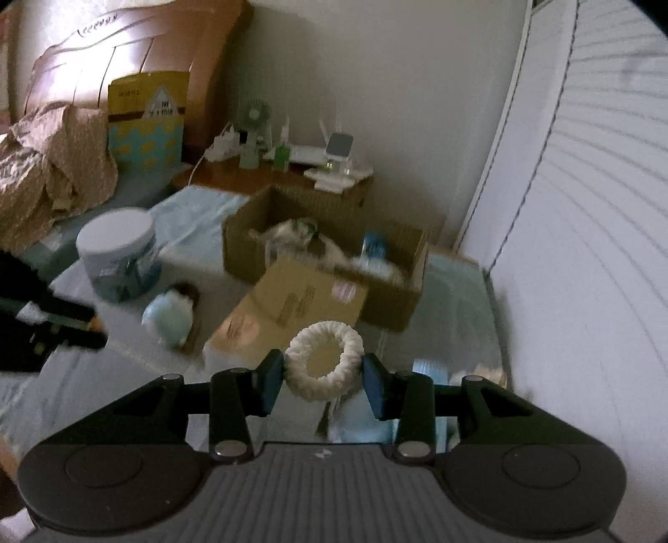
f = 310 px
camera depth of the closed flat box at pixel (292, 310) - 248 mm
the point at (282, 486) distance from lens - 46 mm
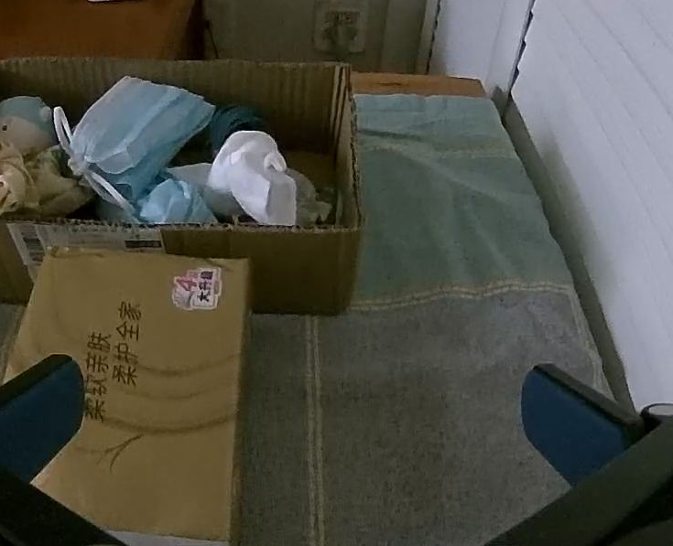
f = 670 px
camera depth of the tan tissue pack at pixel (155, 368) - 251 mm
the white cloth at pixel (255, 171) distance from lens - 310 mm
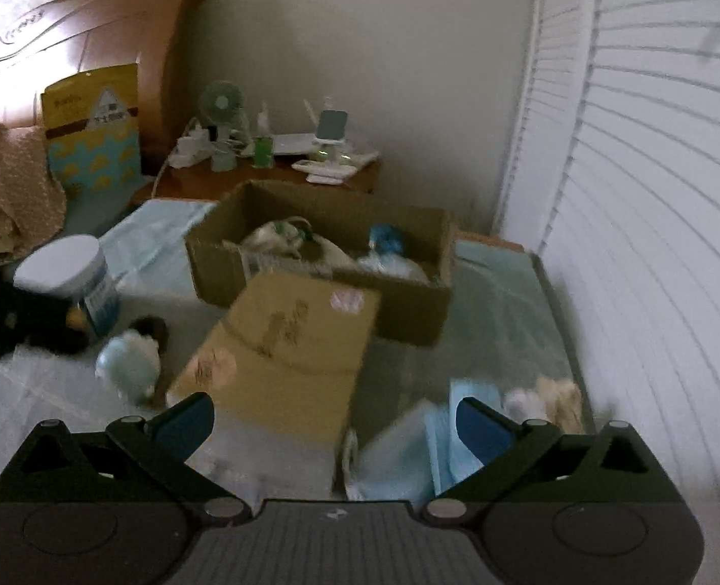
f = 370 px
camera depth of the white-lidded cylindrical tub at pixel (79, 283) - 245 mm
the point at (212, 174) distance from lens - 771 mm
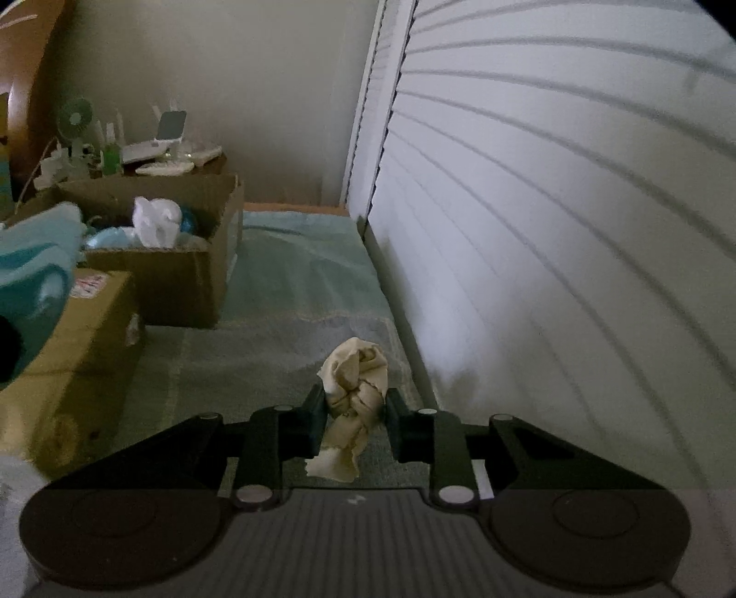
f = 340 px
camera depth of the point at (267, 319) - 238 mm
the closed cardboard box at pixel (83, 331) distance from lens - 128 mm
